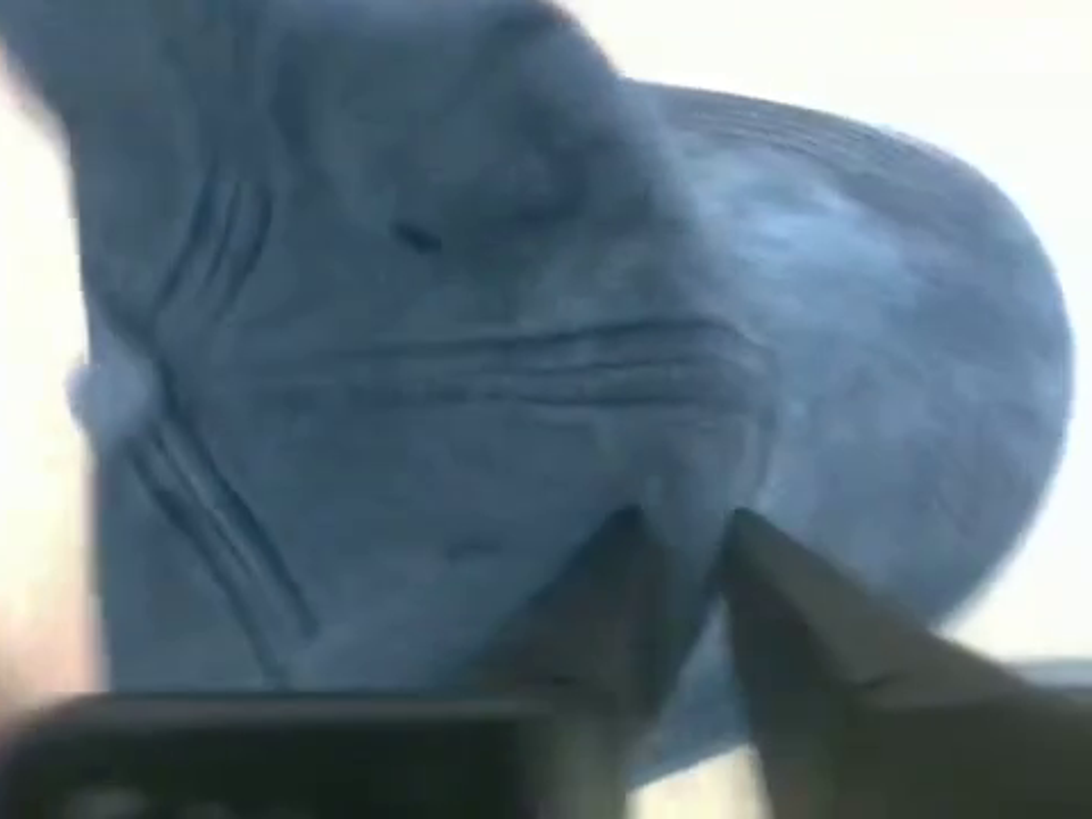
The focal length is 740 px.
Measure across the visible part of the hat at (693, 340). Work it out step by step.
Physical size ≈ 20.4 cm
Edges: (92, 345), (1068, 337)
Size in the image = √((1068 - 92)² + (345 - 337)²) = 976 px
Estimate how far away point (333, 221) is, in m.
0.139
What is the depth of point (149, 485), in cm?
13.8
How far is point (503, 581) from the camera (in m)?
0.130
